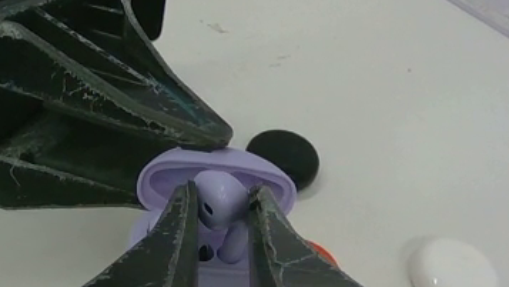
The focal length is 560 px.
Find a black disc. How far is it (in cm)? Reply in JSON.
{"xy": [288, 152], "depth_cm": 36.1}
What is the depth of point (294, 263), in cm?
9.1
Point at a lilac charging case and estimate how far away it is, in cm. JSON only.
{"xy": [223, 282], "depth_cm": 16.6}
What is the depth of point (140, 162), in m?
0.180
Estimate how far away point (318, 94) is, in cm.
44.1
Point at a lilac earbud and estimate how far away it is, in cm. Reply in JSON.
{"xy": [223, 194], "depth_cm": 14.9}
